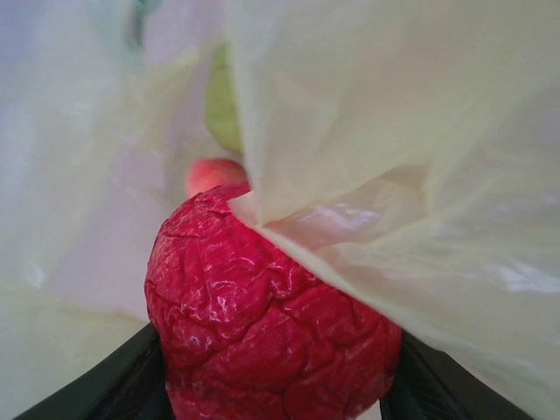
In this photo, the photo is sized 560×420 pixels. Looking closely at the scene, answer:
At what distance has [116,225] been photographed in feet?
0.811

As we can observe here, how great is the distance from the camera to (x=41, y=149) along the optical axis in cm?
29.8

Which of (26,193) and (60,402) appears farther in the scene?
(26,193)

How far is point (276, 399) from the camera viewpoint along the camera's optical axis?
0.076 metres

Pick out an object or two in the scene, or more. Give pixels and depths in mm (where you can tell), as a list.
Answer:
- wrinkled red fruit (262, 324): 77 mm
- pinkish fruit (214, 174)

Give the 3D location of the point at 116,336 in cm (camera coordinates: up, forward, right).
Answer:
(-8.6, 22.8, -10.7)

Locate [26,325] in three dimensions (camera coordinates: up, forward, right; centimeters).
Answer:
(-8.7, 25.5, -18.7)

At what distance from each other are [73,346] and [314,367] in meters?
0.228

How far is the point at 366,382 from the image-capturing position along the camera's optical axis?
80mm

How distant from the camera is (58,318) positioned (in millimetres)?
246

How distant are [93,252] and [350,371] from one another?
0.756ft

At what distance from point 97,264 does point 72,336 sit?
5.1 centimetres

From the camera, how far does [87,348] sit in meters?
0.233

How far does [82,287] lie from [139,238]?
0.058m

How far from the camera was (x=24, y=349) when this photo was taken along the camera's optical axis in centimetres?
25.1

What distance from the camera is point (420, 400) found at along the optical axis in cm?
7.6
